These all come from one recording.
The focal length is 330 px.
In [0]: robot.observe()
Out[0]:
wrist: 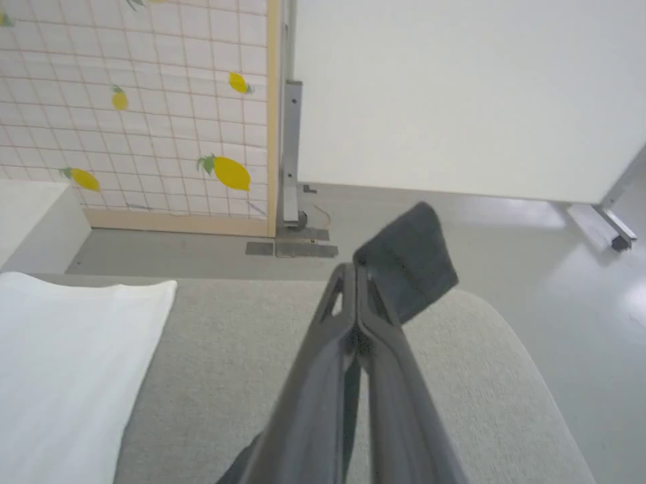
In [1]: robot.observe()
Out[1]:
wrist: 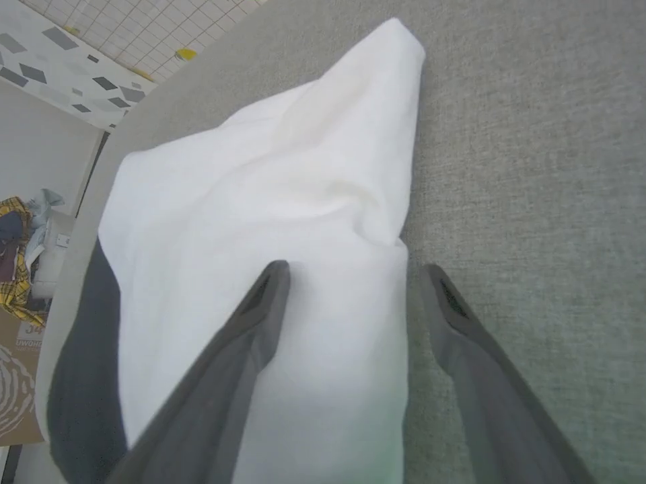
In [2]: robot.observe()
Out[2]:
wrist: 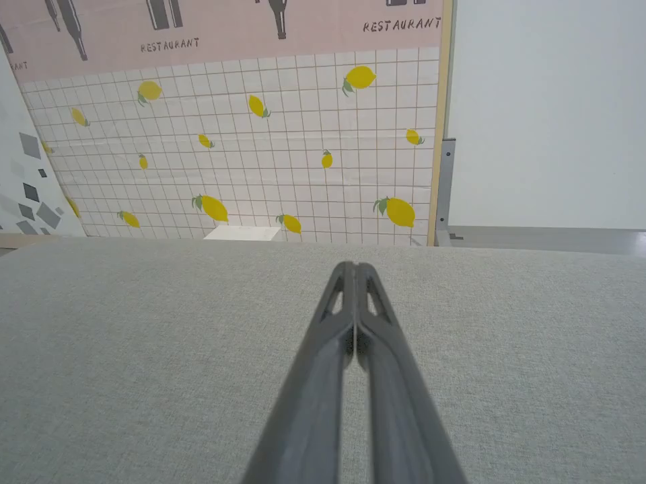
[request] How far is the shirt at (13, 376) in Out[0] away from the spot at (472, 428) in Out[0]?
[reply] Around 387mm
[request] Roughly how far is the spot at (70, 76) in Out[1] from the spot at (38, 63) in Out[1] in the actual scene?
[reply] Around 96mm
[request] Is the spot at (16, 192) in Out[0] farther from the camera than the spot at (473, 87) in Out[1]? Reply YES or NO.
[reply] YES
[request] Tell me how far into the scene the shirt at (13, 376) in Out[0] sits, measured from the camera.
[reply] Around 272mm
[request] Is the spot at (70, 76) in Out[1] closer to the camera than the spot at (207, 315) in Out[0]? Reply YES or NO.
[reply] NO
